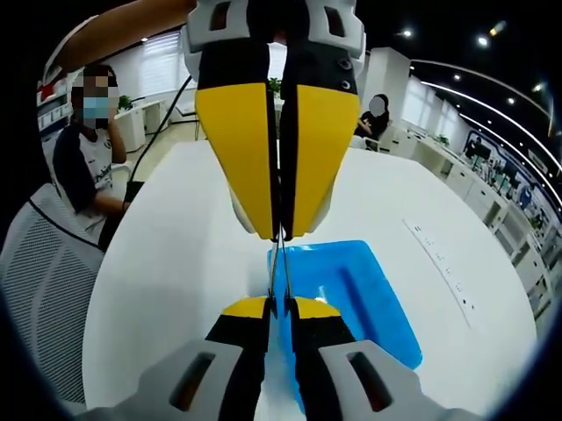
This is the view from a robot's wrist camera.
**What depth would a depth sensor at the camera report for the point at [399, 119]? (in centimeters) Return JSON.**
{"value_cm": 339.1}

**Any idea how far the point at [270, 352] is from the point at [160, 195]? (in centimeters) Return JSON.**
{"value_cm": 33.6}

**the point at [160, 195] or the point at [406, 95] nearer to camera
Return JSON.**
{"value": "point at [160, 195]"}

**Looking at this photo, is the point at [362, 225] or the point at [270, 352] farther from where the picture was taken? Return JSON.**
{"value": "point at [362, 225]"}

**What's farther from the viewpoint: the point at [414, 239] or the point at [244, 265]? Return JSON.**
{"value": "point at [414, 239]"}

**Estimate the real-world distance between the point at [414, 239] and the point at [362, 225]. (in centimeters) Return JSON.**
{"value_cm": 12.5}

